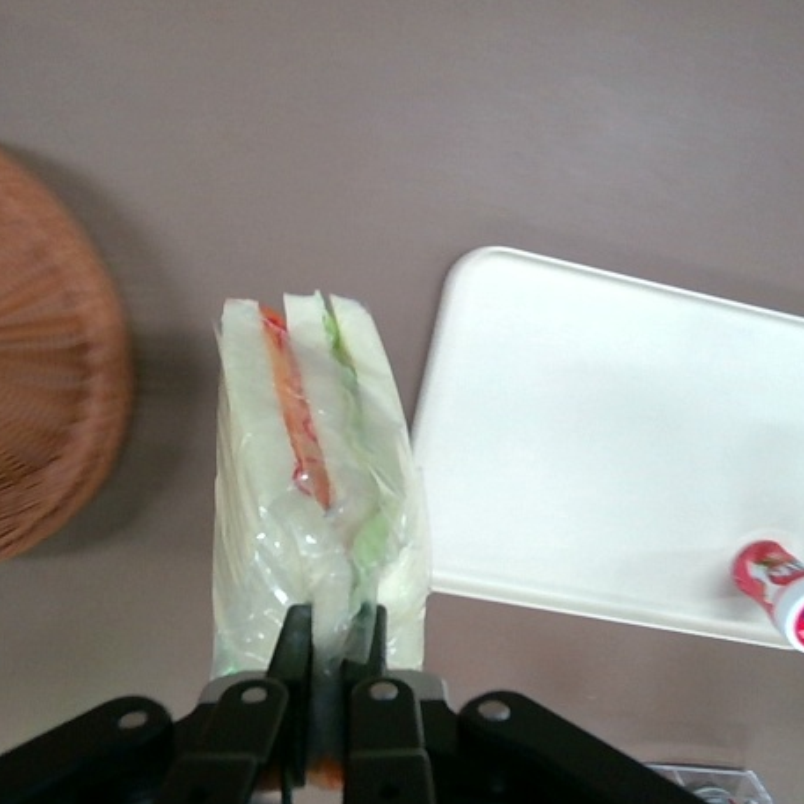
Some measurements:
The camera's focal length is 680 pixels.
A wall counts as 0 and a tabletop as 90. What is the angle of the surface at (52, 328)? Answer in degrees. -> 89
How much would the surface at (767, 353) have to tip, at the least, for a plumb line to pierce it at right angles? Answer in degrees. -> 0
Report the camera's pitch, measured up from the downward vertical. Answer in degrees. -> 14
